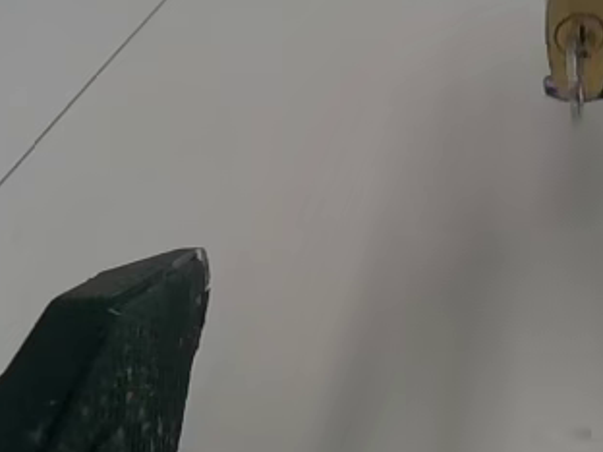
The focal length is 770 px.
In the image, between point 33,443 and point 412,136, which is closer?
point 33,443

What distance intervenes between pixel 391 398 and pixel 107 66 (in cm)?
21.8

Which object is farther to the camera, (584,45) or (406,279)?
(406,279)

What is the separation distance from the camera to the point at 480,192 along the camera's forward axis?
11.52 inches

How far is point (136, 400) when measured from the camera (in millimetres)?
80

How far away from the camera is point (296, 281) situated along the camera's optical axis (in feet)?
0.879

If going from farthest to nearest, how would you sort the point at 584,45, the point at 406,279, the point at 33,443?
1. the point at 406,279
2. the point at 584,45
3. the point at 33,443

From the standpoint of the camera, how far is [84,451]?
0.069 m

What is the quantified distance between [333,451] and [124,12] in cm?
27.1

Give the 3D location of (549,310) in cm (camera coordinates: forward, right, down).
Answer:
(25.3, 8.4, 2.9)

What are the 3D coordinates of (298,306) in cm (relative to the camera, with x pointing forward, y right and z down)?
(26.1, 0.0, 2.7)

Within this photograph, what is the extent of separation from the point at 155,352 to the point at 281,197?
0.697ft

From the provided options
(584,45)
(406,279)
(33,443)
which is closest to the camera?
(33,443)

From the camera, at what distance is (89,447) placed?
70 mm

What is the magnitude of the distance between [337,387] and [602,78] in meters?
0.132

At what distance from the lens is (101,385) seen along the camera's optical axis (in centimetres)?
7.2

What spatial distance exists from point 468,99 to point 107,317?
279mm

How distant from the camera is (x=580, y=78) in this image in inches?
5.70

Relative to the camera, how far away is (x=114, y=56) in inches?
14.81

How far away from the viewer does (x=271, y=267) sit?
27.3cm

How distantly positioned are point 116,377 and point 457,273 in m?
0.204

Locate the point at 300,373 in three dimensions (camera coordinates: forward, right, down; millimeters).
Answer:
(243, 0, 46)
